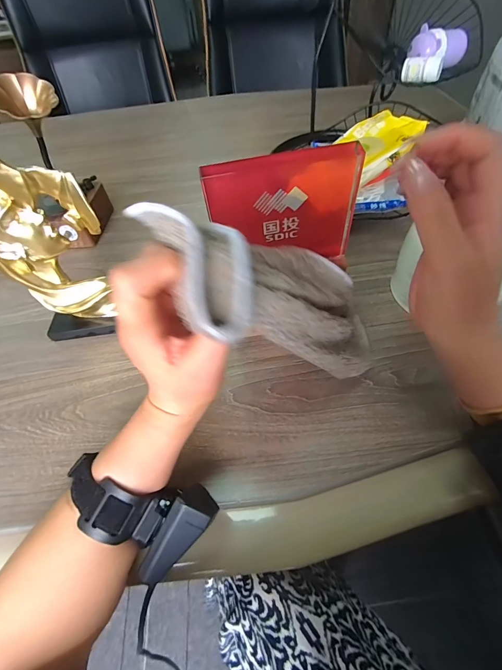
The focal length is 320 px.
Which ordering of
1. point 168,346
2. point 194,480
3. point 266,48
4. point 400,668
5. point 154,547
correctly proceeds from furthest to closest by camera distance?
point 266,48 > point 400,668 > point 194,480 > point 154,547 > point 168,346

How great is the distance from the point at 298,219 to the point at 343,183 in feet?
0.147

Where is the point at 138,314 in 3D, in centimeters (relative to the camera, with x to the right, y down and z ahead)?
(-5.8, -1.0, 16.5)

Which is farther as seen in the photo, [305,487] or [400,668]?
[400,668]

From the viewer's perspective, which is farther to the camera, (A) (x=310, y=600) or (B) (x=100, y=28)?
(B) (x=100, y=28)

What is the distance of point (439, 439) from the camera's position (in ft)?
0.950

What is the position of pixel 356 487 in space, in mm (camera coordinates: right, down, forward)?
(108, 156, 325)

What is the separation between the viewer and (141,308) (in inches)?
6.43

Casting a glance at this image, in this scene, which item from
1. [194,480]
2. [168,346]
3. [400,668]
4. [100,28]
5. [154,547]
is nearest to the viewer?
[168,346]

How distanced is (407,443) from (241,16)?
4.982 feet

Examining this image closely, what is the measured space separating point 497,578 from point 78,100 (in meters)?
2.059

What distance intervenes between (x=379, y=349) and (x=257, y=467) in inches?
7.14

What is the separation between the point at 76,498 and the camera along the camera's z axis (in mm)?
227

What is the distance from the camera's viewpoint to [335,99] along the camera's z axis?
0.710 metres

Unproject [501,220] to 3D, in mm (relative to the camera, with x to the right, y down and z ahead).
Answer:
(149, -68, 189)

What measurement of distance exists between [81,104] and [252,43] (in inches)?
27.32

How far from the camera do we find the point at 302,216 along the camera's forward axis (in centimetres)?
27.2

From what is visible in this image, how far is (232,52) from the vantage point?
120.6cm

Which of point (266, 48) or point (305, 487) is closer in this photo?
point (305, 487)

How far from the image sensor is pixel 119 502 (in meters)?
0.220

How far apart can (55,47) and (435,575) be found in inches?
80.89

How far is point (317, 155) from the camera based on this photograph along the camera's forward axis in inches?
9.47

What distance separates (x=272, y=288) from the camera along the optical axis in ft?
0.684
